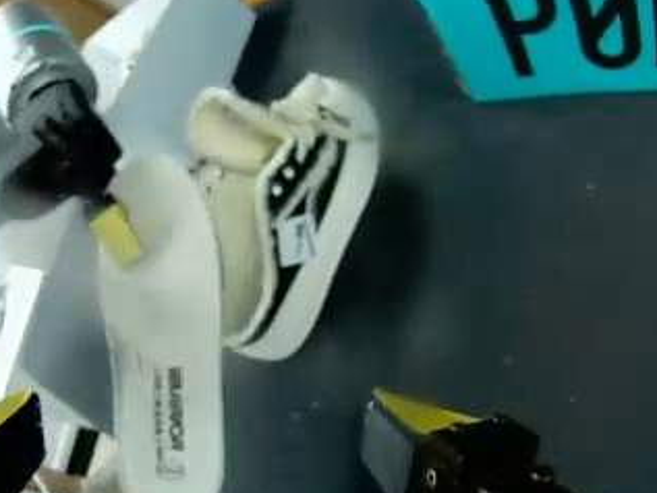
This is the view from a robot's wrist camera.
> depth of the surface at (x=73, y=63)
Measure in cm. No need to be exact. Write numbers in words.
Thirty-two centimetres
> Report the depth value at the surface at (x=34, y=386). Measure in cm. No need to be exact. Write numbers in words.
One hundred four centimetres
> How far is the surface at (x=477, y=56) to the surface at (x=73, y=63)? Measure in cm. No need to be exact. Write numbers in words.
Thirty-four centimetres
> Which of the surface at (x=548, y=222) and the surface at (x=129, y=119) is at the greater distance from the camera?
The surface at (x=129, y=119)
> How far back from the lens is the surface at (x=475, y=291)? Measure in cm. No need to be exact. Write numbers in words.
Twenty-nine centimetres
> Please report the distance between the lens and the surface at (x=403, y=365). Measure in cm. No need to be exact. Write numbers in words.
Thirty centimetres
